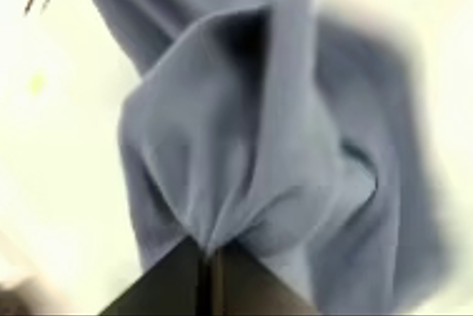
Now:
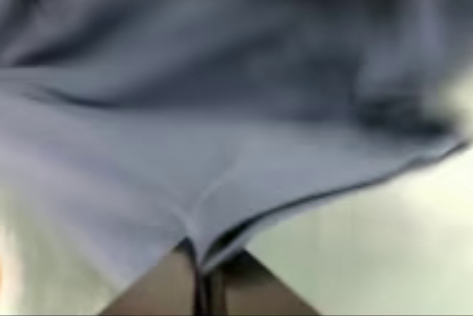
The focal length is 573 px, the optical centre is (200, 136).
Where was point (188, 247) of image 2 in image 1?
on the gripper
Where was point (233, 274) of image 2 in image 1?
on the gripper
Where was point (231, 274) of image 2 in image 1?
on the gripper
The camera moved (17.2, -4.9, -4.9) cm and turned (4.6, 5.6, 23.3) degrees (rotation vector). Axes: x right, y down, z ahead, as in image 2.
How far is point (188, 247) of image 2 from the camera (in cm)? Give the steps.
Same point in image 1: it moves with the camera, so can't triangulate
Depth ~ 17.9 cm
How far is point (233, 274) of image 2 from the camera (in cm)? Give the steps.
Same point in image 1: it moves with the camera, so can't triangulate
Depth ~ 15.6 cm
